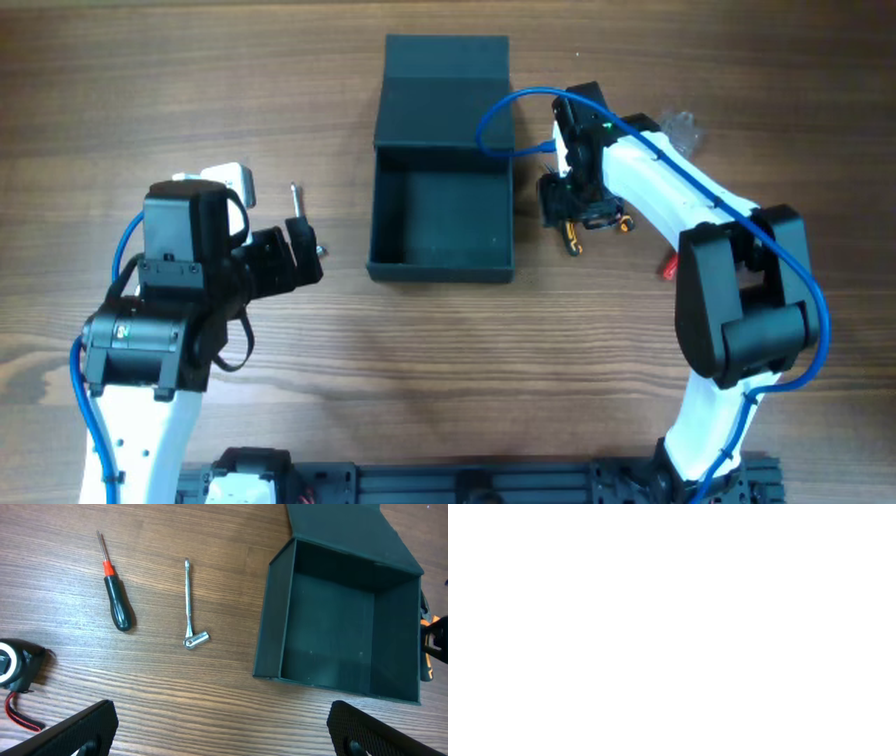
With respect to the fingers, the small metal wrench @ (x=188, y=602) is located on the left.
Lining my fingers up with the screwdriver @ (x=116, y=590) takes a sideways move of fourteen centimetres to the left.
Compared with the jaws, the container @ (x=273, y=623) is off to the right.
The approach depth from the fingertips to the tape measure @ (x=14, y=662) is about thirteen centimetres.
Measured along the approach axis, the fingertips are short of the screwdriver @ (x=116, y=590) by twenty-two centimetres.
The small metal wrench @ (x=188, y=602) sits thirty-two centimetres from the camera.
